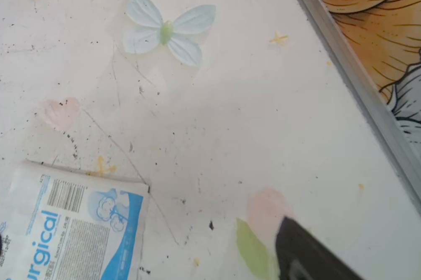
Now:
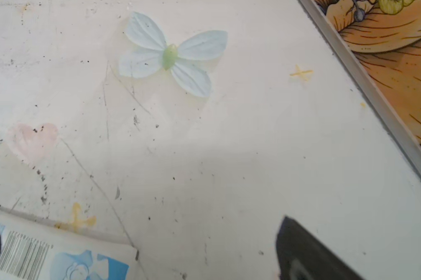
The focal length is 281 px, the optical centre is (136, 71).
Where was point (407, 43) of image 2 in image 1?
[373, 4]
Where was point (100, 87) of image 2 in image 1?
[110, 63]
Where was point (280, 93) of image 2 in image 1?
[259, 58]
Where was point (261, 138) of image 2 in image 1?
[242, 97]
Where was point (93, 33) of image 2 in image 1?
[99, 16]
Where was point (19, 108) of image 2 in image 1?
[45, 87]
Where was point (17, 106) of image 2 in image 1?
[44, 85]
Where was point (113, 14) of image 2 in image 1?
out of view
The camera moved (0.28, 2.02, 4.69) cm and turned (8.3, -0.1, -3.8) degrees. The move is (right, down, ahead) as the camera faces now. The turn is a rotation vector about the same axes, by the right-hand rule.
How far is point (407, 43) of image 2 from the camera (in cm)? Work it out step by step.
Match in image 1: (373, 4)
Lens distortion: small
Without the rotation = (373, 4) rotated by (-8.3, 0.1, 3.8) degrees = (372, 61)
Shift in x = 372 - 407 = -35 px
Pixels from centre = 372 - 136 = 236 px
Depth = (focal length · move right - pixels from centre · move ahead) / shift = (281 · 0.28 - 236 · 4.69) / (-35) = (78.68 - 1106.84) / (-35) = -1028.16 / (-35) = 29.4 cm
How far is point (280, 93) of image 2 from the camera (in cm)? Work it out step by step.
Match in image 1: (259, 58)
Lens distortion: small
Without the rotation = (259, 58) rotated by (-8.3, 0.1, 3.8) degrees = (260, 107)
Shift in x = 260 - 280 = -20 px
Pixels from centre = 260 - 136 = 124 px
Depth = (focal length · move right - pixels from centre · move ahead) / shift = (281 · 0.28 - 124 · 4.69) / (-20) = (78.68 - 581.56) / (-20) = -502.88 / (-20) = 25.1 cm
